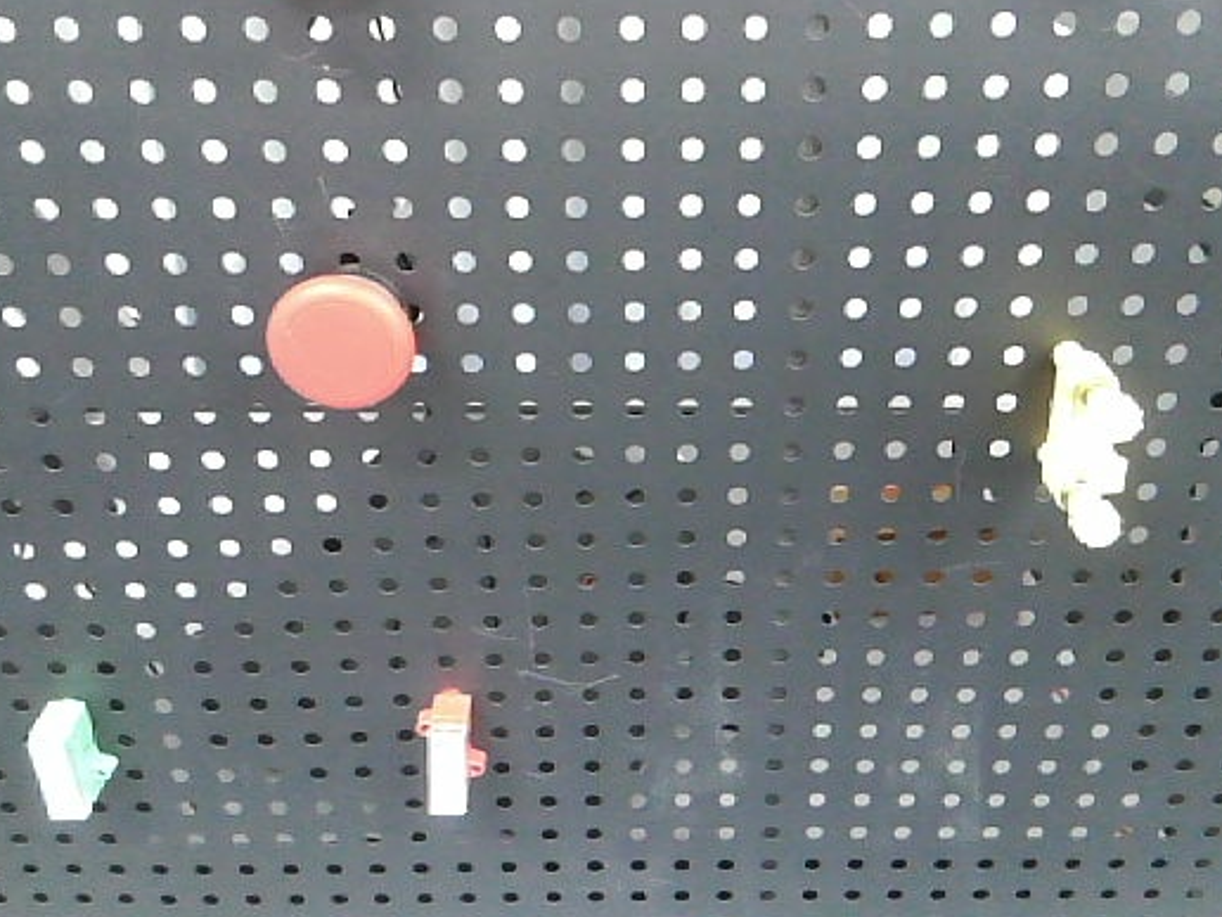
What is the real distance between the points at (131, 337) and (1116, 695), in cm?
33.5
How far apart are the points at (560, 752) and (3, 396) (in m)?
0.211
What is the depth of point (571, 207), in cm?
31.9
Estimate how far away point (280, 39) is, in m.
0.298
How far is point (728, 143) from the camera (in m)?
0.311
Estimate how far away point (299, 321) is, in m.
0.305
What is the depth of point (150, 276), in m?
0.326
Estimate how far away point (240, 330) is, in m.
0.332
